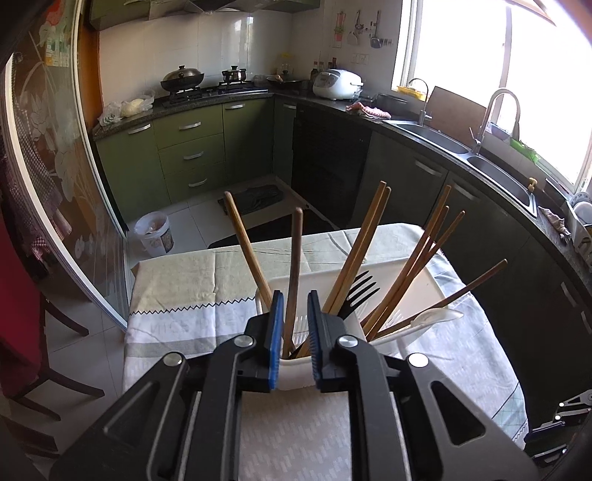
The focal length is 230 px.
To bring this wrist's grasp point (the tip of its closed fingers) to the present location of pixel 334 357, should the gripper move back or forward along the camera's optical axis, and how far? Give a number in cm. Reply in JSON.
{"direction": "back", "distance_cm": 5.8}

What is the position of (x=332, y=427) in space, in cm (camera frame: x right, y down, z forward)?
(4.4, 21.4, 19.7)

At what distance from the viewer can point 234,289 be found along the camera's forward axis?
33.2 cm

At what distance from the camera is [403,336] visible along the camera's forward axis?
0.135 m

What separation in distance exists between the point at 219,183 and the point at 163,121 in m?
0.674

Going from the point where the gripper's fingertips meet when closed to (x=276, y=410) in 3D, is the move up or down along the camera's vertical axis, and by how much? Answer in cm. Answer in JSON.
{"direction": "down", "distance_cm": 16.0}

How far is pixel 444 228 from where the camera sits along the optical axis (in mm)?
781

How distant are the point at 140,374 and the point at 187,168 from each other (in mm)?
1481

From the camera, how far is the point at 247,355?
0.073 m

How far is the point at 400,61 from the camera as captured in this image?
1.042m

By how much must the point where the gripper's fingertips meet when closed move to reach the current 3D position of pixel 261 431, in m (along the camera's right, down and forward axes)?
(-0.037, 0.180, 0.060)

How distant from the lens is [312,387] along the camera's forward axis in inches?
9.25

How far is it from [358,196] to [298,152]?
1.814 ft

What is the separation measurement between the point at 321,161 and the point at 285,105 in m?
0.491

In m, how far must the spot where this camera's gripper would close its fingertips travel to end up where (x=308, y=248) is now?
0.274

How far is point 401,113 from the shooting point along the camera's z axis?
1.123 m

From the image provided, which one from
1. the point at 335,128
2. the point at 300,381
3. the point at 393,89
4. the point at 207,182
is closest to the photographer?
the point at 300,381

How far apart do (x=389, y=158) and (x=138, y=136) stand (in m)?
1.405

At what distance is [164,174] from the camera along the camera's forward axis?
1.326 m

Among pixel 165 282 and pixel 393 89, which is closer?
pixel 165 282

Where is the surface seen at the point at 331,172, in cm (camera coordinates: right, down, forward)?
(21.5, -40.2, 126.1)

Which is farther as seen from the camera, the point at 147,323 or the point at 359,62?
the point at 359,62

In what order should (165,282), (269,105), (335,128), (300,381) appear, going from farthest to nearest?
(269,105)
(335,128)
(165,282)
(300,381)

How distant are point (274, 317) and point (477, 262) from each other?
940 mm

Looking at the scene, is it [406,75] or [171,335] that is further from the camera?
[406,75]

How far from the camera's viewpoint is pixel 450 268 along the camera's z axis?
0.382 metres

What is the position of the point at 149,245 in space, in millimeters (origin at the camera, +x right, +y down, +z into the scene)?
(-879, 17, 1185)
